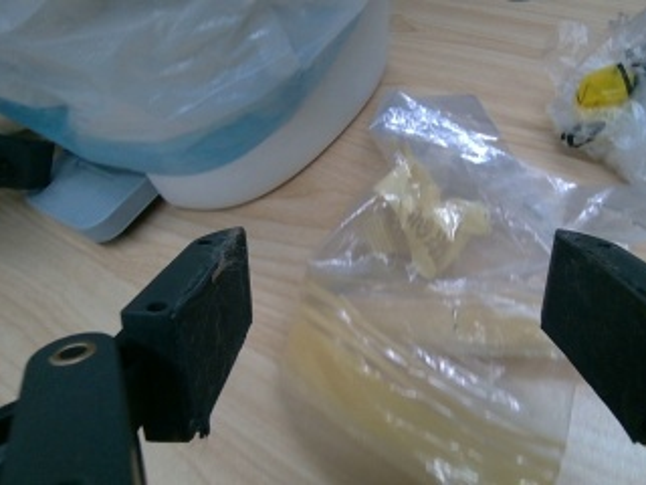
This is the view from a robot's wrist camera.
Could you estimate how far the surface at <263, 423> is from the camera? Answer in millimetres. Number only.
154

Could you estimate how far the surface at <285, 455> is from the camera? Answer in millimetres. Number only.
147

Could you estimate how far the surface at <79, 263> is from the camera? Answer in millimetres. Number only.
209

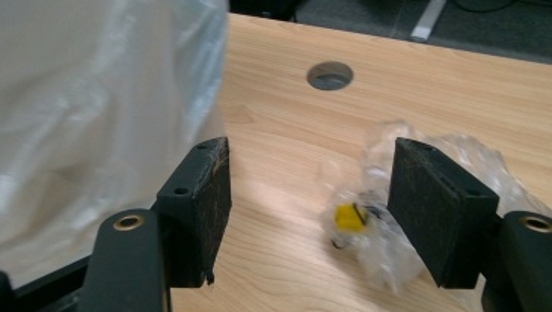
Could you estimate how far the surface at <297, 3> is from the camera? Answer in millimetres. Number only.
1691

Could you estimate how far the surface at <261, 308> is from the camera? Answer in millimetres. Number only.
215

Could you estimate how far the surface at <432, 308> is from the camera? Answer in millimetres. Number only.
200

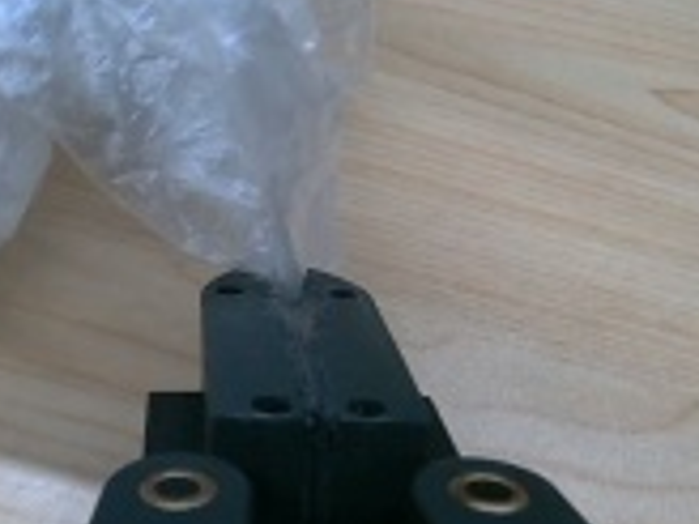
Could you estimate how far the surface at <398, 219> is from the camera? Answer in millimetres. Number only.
145

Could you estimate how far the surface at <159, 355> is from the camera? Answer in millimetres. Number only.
122

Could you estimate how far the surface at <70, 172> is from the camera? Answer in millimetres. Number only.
136

